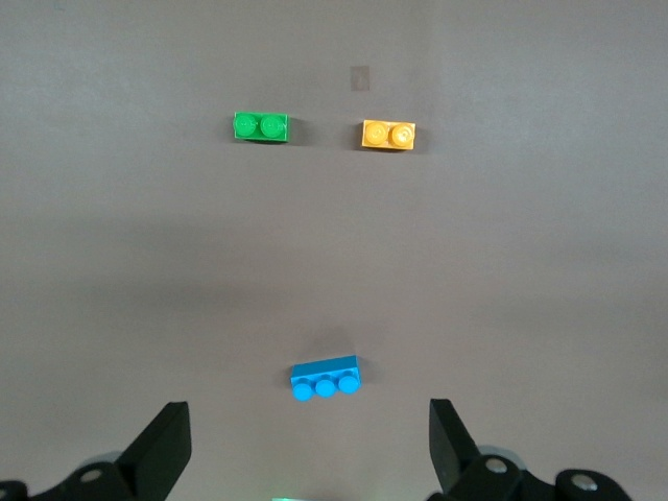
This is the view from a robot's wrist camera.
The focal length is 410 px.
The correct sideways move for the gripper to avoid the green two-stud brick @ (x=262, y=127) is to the right.
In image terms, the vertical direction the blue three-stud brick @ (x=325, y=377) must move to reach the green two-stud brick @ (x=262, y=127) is up.
